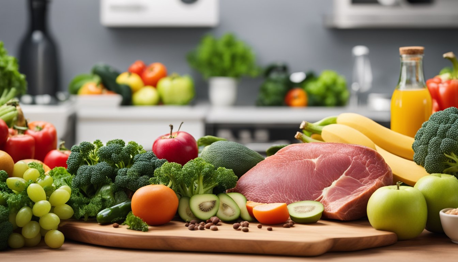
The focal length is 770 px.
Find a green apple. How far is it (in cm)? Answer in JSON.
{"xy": [398, 210], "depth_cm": 96.9}
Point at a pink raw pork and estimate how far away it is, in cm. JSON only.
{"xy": [319, 177], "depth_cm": 107.6}
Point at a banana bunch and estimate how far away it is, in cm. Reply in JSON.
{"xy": [369, 139], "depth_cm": 116.0}
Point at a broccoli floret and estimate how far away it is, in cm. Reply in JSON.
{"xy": [194, 177], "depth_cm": 102.6}
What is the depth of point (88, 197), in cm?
103.6
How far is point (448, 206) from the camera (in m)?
0.989
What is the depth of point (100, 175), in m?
1.019
